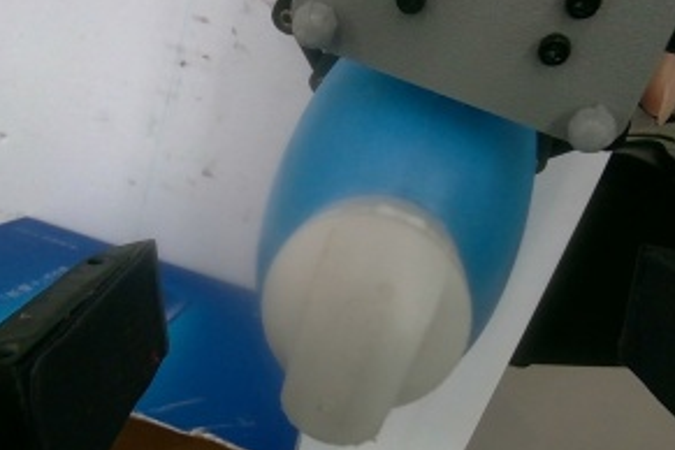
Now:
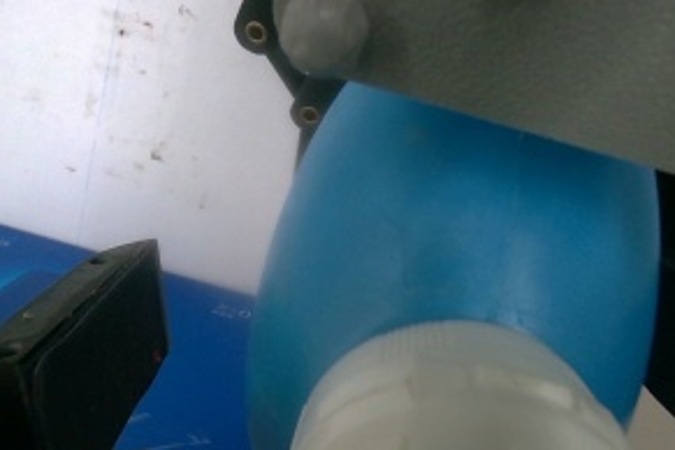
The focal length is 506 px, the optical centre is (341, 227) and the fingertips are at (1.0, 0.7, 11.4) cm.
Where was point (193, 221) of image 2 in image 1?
[238, 232]
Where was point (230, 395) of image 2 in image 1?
[271, 387]
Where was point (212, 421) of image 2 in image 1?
[254, 407]
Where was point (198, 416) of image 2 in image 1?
[242, 402]
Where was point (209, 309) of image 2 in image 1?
[251, 312]
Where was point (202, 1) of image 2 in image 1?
[255, 38]
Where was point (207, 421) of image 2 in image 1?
[250, 406]
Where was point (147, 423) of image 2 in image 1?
[201, 404]
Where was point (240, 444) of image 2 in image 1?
[278, 427]
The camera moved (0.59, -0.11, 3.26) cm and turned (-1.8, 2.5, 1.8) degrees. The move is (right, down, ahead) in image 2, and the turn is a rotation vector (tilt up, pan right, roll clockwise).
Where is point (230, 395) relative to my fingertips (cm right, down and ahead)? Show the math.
Match in image 1: (271, 387)
Lens distortion: small
With the camera's turn undone = (271, 387) rotated by (1.8, -2.5, -1.8) degrees = (254, 373)
Shift in x = 254 − 230 = 24 px
Pixels from centre = 254 − 341 = -87 px
Depth = (focal length × move right − pixels from centre × move ahead) ÷ shift = (506 × 0.59 − (-87) × 3.26) ÷ 24 = (298.54 − (-283.62)) ÷ 24 = 582.16 ÷ 24 = 24.3 cm
Right of the camera = (x − centre x) × depth ÷ focal length = (230 − 341) × 24.3 ÷ 506 = -5.3 cm
Down from the camera = (y − centre y) × depth ÷ focal length = (395 − 227) × 24.3 ÷ 506 = 8.1 cm
From the fingertips = (right, down, depth) − fingertips = (-5.3, 8.1, 24.3) − (1.0, 0.7, 11.4) = (-6.3, 7.4, 12.9) cm
Between the fingers? no
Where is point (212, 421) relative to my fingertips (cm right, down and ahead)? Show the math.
Match in image 1: (254, 407)
Lens distortion: small
With the camera's turn undone = (254, 407) rotated by (1.8, -2.5, -1.8) degrees = (238, 394)
Shift in y = 394 − 421 = -27 px
Pixels from centre = 394 − 227 = 167 px
Depth = (focal length × move down − pixels from centre × move ahead) ÷ shift = (506 × (-0.11) − 167 × 3.26) ÷ (-27) = (-55.66 − 544.42) ÷ (-27) = -600.08 ÷ (-27) = 22.2 cm
Right of the camera = (x − centre x) × depth ÷ focal length = (212 − 341) × 22.2 ÷ 506 = -5.7 cm
Down from the camera = (y − centre y) × depth ÷ focal length = (421 − 227) × 22.2 ÷ 506 = 8.5 cm
From the fingertips = (right, down, depth) − fingertips = (-5.7, 8.5, 22.2) − (1.0, 0.7, 11.4) = (-6.7, 7.8, 10.8) cm
Between the fingers? no
